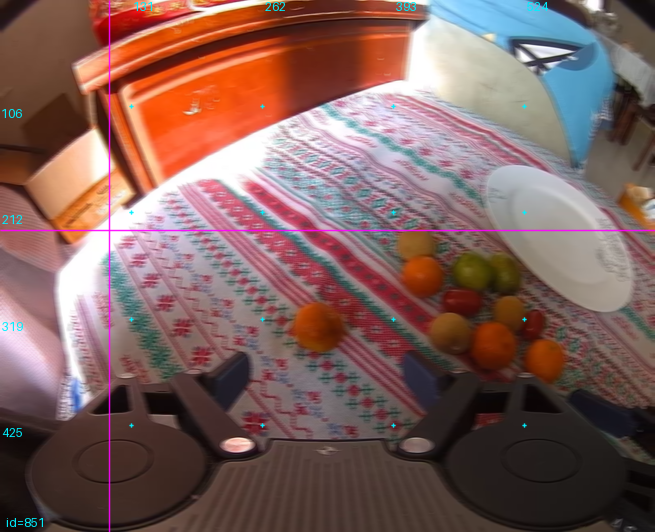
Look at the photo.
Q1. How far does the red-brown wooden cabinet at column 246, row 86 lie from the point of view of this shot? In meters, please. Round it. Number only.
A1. 0.27

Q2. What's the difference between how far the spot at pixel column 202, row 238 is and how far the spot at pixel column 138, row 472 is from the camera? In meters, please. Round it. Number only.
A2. 0.19

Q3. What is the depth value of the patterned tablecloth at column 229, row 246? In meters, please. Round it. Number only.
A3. 0.23

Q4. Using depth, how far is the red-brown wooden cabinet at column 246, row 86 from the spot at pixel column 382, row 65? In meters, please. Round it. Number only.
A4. 0.23

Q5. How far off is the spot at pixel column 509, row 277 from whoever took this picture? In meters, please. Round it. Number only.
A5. 0.20

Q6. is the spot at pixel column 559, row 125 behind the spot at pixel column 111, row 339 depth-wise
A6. yep

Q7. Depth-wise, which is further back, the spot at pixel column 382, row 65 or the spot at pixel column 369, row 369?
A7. spot at pixel column 382, row 65

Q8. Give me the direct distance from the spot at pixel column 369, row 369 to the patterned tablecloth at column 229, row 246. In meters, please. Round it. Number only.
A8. 0.14

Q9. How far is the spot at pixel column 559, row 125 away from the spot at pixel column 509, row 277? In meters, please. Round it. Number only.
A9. 0.31

